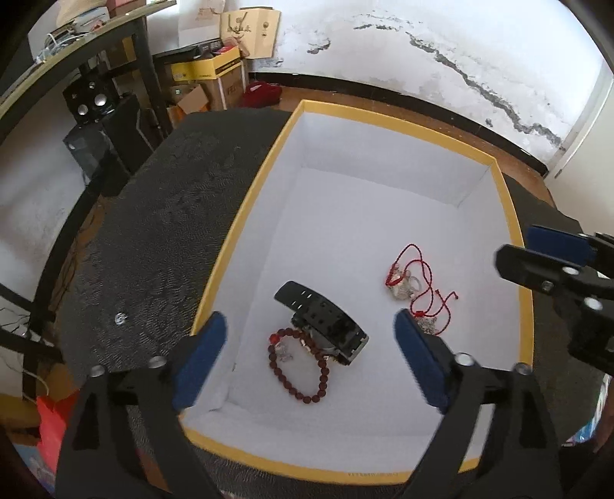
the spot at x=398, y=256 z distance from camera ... 24.5 cm
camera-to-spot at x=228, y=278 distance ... 14.4 cm
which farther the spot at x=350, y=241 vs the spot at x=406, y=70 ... The spot at x=406, y=70
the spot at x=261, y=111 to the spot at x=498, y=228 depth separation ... 20.1 cm
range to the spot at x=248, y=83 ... 111.7 cm
